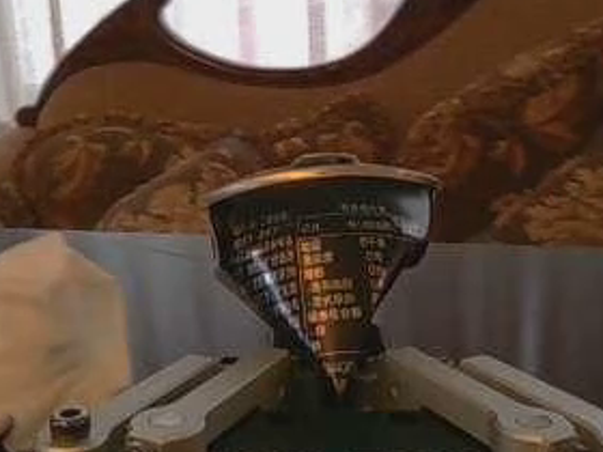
depth check: the spot at pixel <156, 113> vs the spot at pixel <24, 1>, which is farther -> the spot at pixel <24, 1>
depth check: the spot at pixel <110, 362> vs the spot at pixel <584, 158>, which is farther -> the spot at pixel <584, 158>
What is the true 3D distance from the spot at pixel <110, 362> to the spot at pixel <584, 158>? -> around 1.15m
Please estimate how far the spot at pixel <156, 113> lies from the spot at pixel <550, 29>. -> around 0.79m
Under 3.1m from the camera, the spot at pixel <550, 29>? -> yes
I'd like to know the distance between the spot at pixel <599, 26> and the spot at pixel <483, 201>. -> around 0.35m
Compute the depth of the spot at pixel <599, 26> in camera coordinates. -> around 1.37m
